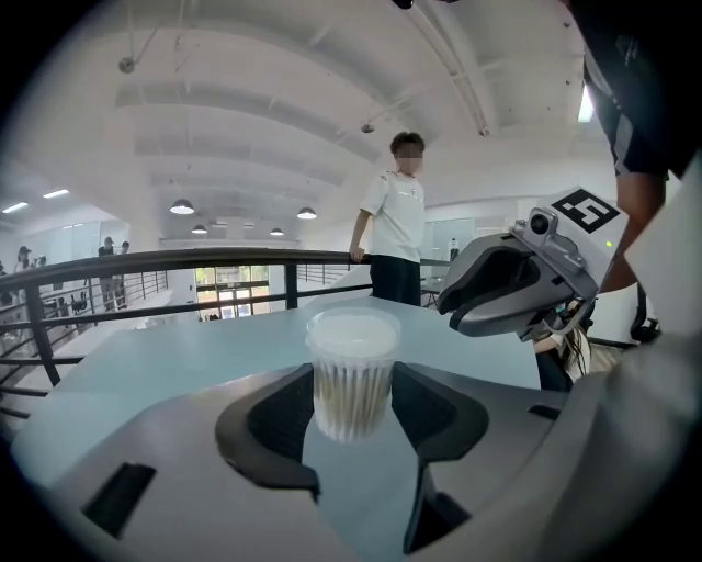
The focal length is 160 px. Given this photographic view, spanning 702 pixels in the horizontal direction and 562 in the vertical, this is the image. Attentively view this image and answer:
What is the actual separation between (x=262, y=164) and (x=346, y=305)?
4.74m

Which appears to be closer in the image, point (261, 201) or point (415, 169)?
point (415, 169)

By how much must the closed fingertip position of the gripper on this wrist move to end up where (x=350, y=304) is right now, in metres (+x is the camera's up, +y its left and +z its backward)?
(-0.063, 0.010, -0.709)

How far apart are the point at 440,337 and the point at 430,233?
4.81 metres

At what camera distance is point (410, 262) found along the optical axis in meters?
1.21

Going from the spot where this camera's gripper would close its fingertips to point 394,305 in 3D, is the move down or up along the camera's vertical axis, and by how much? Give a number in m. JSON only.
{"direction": "down", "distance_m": 0.072}

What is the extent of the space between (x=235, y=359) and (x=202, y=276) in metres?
7.49

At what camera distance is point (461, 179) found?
105.22 inches

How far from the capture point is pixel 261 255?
70.8 cm

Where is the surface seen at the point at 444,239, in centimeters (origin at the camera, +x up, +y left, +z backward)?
(116.2, -262.9, -419.3)

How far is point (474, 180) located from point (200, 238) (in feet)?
26.93

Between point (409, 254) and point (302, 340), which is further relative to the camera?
point (409, 254)

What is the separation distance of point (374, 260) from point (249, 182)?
5070 millimetres

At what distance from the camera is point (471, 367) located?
0.30m

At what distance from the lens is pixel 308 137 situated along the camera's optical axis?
9.703ft

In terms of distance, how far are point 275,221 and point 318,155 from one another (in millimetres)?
3640

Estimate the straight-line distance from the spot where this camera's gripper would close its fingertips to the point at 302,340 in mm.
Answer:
380

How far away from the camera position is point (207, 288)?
560.8cm

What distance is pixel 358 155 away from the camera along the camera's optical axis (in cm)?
362.7

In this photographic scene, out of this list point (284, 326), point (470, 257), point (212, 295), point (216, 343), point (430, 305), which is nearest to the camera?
point (470, 257)

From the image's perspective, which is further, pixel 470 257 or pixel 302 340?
pixel 302 340

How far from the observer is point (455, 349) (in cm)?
38.6

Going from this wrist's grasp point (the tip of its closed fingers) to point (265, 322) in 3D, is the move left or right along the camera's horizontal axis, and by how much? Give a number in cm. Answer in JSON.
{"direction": "left", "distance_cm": 31.5}

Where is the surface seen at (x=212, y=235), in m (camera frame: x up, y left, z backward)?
(1.693, 5.102, -4.935)

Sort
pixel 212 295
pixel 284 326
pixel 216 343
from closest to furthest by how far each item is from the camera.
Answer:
pixel 216 343 < pixel 284 326 < pixel 212 295

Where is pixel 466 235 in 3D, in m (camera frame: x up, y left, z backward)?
(1.184, -2.987, -3.675)

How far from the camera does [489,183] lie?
7.515 feet
